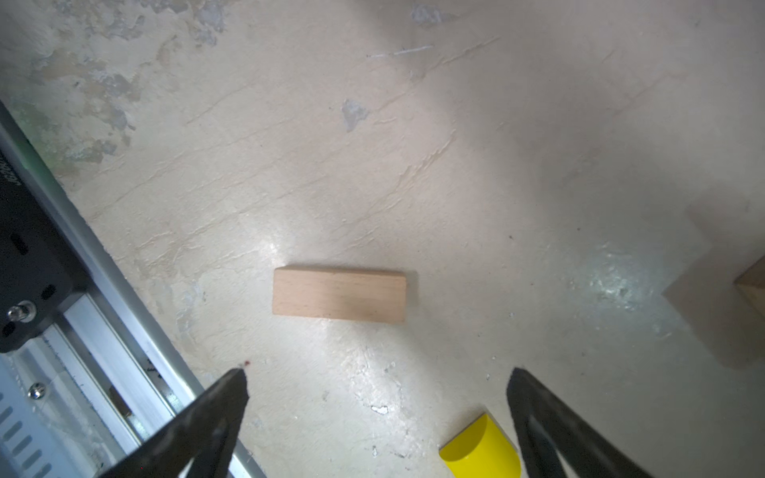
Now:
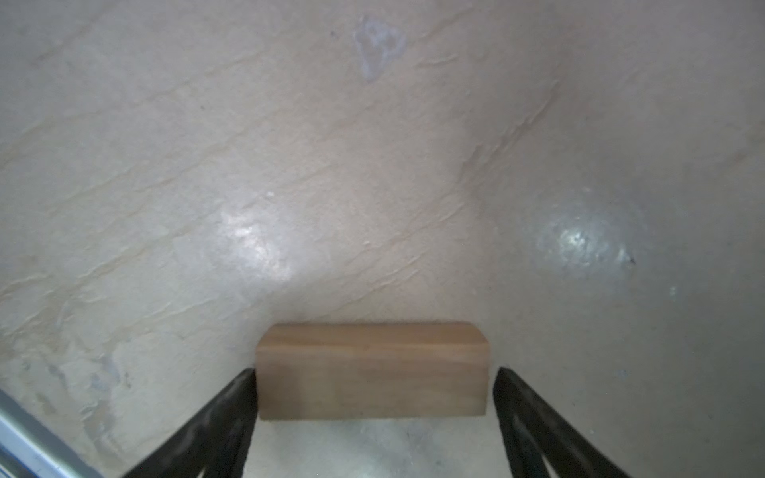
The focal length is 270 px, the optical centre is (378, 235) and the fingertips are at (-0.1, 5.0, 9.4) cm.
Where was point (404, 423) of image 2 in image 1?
[357, 324]
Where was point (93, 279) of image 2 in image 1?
[194, 236]
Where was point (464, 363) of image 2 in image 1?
[390, 287]
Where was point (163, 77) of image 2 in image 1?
[243, 131]
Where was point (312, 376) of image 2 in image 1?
[303, 289]
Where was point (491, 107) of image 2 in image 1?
[416, 144]
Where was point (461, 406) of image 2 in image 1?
[389, 314]
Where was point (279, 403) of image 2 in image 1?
[283, 304]
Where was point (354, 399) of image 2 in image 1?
[325, 304]
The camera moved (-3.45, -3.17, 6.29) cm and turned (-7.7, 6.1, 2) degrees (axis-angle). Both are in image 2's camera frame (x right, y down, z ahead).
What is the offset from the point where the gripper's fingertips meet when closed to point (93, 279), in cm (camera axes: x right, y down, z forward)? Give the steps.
Match in image 1: (194, 236)
Lens distortion: small
With the camera's turn undone = (194, 236) rotated by (7.7, -6.1, -2) degrees = (146, 206)
Parallax in y = 206 - 279 = -73 px
Pixels from centre = 206 - 235 = -29 px
Depth = (focal length * move down - pixels from centre * move ahead) / parallax = (270 * (-3.17) - (-29) * 6.29) / (-73) = (-855.9 - (-182.41)) / (-73) = -673.49 / (-73) = 9.2 cm
Right of the camera = (x - centre x) * depth / focal length = (93 - 378) * 9.2 / 270 = -9.7 cm
Down from the camera = (y - centre y) * depth / focal length = (279 - 235) * 9.2 / 270 = 1.5 cm
From the fingertips = (right, down, depth) - fingertips = (-9.7, 1.5, 9.2) - (-0.1, 5.0, 9.4) = (-9.6, -3.5, -0.2) cm
Would the fingertips close on that exact spot? no
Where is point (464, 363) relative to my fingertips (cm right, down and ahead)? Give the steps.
Match in image 1: (390, 287)
Lens distortion: small
With the camera's turn undone = (390, 287) rotated by (7.7, -6.1, -2) degrees = (362, 250)
Parallax in y = 250 - 363 = -113 px
Pixels from centre = 250 - 235 = 15 px
Depth = (focal length * move down - pixels from centre * move ahead) / parallax = (270 * (-3.17) - 15 * 6.29) / (-113) = (-855.9 - 94.35) / (-113) = -950.25 / (-113) = 8.4 cm
Right of the camera ~ 2.7 cm
Down from the camera ~ 3.8 cm
From the fingertips = (right, down, depth) - fingertips = (2.7, 3.8, 8.4) - (-0.1, 5.0, 9.4) = (2.8, -1.2, -1.0) cm
Would the fingertips close on that exact spot? maybe
